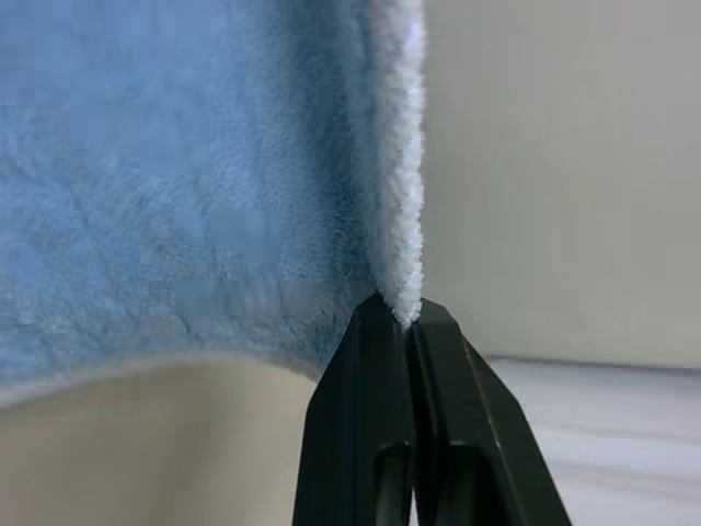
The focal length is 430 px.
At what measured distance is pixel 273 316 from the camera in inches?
3.98

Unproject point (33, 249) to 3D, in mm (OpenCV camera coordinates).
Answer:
(-70, -3, 96)

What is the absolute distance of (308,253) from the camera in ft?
0.318

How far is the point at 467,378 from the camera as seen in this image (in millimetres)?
67

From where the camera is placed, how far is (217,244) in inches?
3.87

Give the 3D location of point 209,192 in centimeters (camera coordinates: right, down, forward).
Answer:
(-3.0, -1.6, 9.6)

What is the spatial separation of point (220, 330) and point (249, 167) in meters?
0.039

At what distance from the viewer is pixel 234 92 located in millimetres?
95

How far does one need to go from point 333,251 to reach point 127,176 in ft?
0.159

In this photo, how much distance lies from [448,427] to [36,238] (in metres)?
0.095

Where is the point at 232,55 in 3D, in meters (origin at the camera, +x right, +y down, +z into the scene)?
(-0.025, -0.045, 0.094)

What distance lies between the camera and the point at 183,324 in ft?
0.341

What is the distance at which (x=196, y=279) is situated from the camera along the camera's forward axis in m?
0.100

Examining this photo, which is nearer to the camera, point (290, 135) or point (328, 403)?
point (328, 403)

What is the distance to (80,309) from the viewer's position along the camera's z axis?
0.101 m

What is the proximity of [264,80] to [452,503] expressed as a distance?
0.288 ft

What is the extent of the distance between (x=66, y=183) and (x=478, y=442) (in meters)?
0.096

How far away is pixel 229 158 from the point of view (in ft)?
0.314

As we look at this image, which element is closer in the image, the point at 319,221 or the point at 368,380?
the point at 368,380
